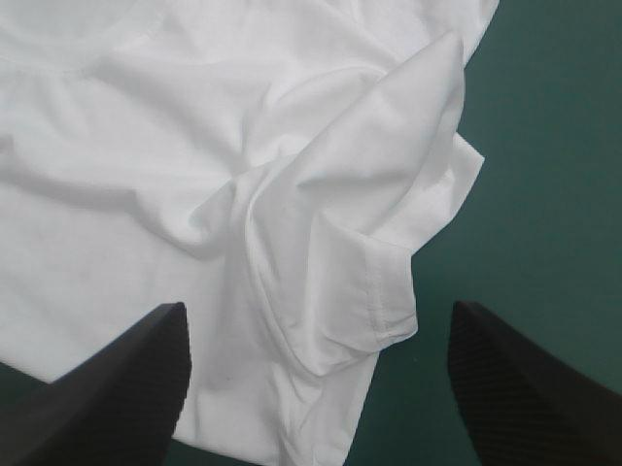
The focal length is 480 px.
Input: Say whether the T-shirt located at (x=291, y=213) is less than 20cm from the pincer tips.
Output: yes
